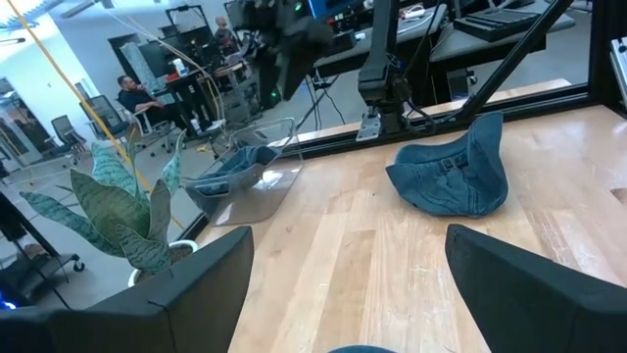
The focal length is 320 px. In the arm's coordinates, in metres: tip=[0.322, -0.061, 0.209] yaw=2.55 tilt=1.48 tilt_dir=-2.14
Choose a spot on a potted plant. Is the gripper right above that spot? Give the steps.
Potted plant: at (122, 226)
Where the gripper would land: below the image
Offset right in the image ≈ -0.244 m
Offset up in the image ≈ 0.194 m
Image right, in the arm's axes = (cos(yaw), sin(yaw)) = (cos(2.55), sin(2.55)) = (-0.830, 0.558)
Image up, in the arm's axes = (-sin(yaw), cos(yaw)) = (-0.558, -0.830)
Move = offset right × image right + offset up × image up = -0.244 × (-0.830, 0.558) + 0.194 × (-0.558, -0.830) = (0.094, -0.297) m
New position = tip + move = (0.322, -0.061) + (0.094, -0.297) = (0.416, -0.358) m
Distance to move = √(0.094² + (-0.297)²) = 0.312 m
Lined up (within 0.02 m)? 0.312 ≥ 0.02, so no
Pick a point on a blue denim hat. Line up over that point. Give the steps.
Blue denim hat: at (447, 176)
Where the gripper would land: below the image
Offset right in the image ≈ 0.144 m
Offset up in the image ≈ 0.349 m
Image right, in the arm's axes = (cos(yaw), sin(yaw)) = (cos(2.55), sin(2.55)) = (-0.830, 0.558)
Image up, in the arm's axes = (-sin(yaw), cos(yaw)) = (-0.558, -0.830)
Move = offset right × image right + offset up × image up = 0.144 × (-0.830, 0.558) + 0.349 × (-0.558, -0.830) = (-0.314, -0.209) m
New position = tip + move = (0.322, -0.061) + (-0.314, -0.209) = (0.008, -0.270) m
Distance to move = √((-0.314)² + (-0.209)²) = 0.377 m
Lined up before the move (within 0.02 m)? 0.377 ≥ 0.02, so no
